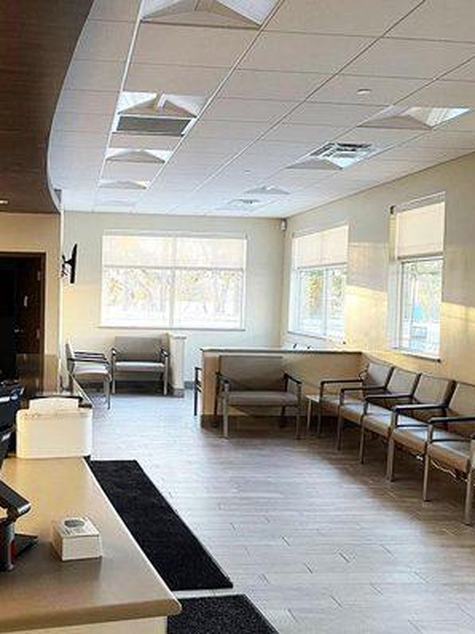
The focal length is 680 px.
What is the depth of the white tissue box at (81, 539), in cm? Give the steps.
Endpoints: (53, 539), (102, 539)
True size ~ 14.2 cm
Apparent size = 102 - 53 = 49 px
Distance = focal length * true size / apparent size = 680 * 14.2 / 49 = 197.1 cm
